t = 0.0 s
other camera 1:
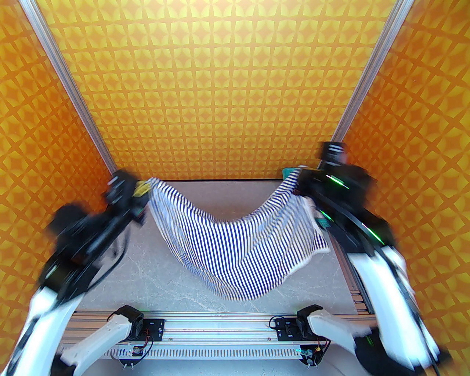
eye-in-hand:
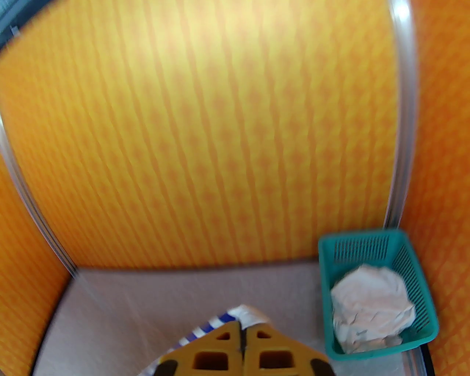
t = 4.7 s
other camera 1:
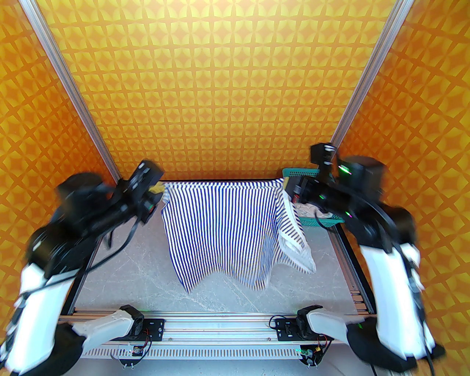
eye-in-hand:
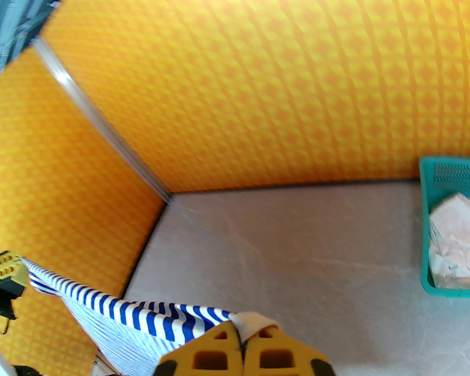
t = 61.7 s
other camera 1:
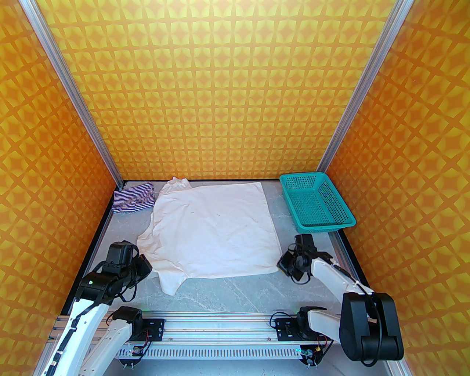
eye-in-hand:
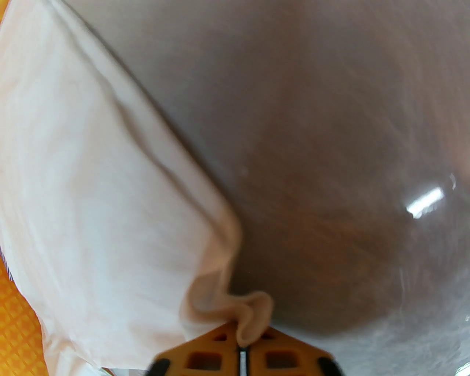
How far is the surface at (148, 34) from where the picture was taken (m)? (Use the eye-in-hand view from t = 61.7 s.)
0.07 metres
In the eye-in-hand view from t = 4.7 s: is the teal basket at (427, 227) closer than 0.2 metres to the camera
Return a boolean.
False
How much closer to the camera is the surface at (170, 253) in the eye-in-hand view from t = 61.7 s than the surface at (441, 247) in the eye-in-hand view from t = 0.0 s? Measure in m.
0.29 metres
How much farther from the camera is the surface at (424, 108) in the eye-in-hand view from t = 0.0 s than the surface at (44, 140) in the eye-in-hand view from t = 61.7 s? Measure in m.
0.28 metres
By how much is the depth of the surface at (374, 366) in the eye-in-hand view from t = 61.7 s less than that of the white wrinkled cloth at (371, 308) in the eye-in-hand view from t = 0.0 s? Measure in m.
0.39 metres
